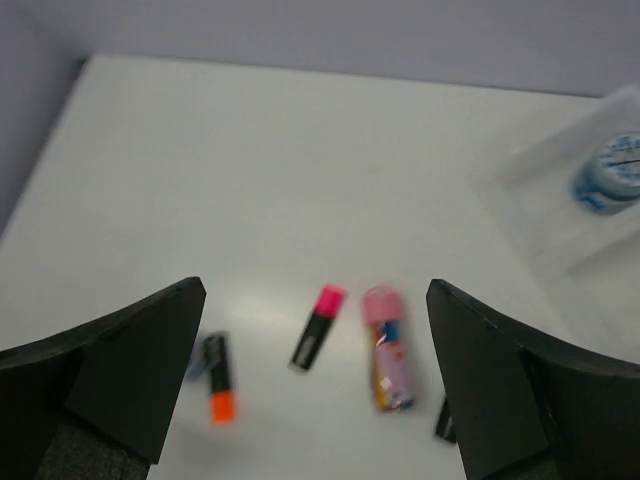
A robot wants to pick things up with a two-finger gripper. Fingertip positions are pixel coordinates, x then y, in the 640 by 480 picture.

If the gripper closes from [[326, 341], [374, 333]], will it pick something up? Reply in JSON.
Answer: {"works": false, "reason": "finger_hits_object"}

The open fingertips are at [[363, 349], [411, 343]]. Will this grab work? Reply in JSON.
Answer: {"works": true}

